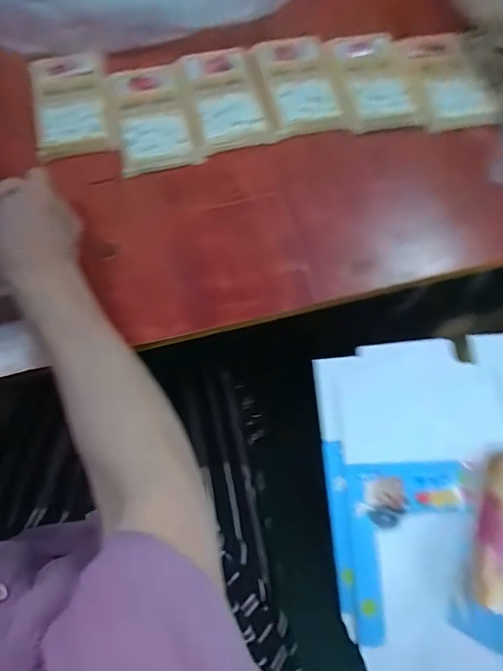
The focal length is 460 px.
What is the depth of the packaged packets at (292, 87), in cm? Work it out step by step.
Edges: (281, 39), (313, 133)
Real size ≈ 10.9 cm
Size in pixels = sqrt((313 - 281)^2 + (133 - 39)^2) = 99 px
Distance = focal length * real size / size in pixels = 460 * 10.9 / 99 = 50.6 cm
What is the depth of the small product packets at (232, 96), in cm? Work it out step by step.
Edges: (209, 51), (241, 148)
Real size ≈ 11.1 cm
Size in pixels = sqrt((241 - 209)^2 + (148 - 51)^2) = 102 px
Distance = focal length * real size / size in pixels = 460 * 11.1 / 102 = 50.1 cm
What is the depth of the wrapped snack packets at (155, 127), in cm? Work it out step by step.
Edges: (144, 68), (163, 170)
Real size ≈ 10.9 cm
Size in pixels = sqrt((163 - 144)^2 + (170 - 68)^2) = 104 px
Distance = focal length * real size / size in pixels = 460 * 10.9 / 104 = 48.2 cm
